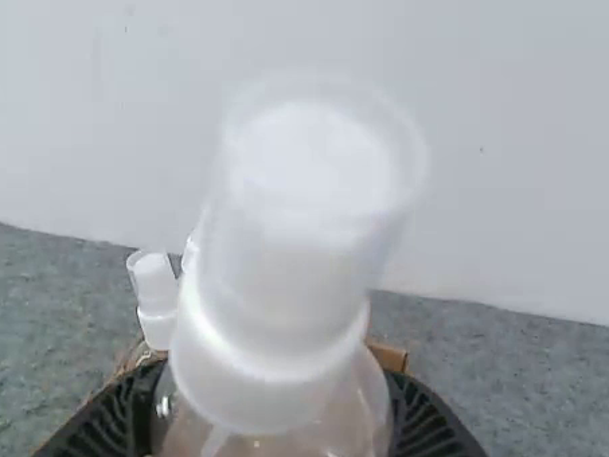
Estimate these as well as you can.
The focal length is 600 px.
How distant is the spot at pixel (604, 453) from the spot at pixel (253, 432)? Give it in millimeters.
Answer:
359 mm
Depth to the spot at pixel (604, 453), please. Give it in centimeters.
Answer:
38.5 cm
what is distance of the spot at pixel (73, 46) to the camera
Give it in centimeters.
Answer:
45.6 cm
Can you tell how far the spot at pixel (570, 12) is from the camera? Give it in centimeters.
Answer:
39.9 cm
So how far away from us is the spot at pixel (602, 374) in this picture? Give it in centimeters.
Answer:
45.0 cm
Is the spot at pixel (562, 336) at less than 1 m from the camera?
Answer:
Yes
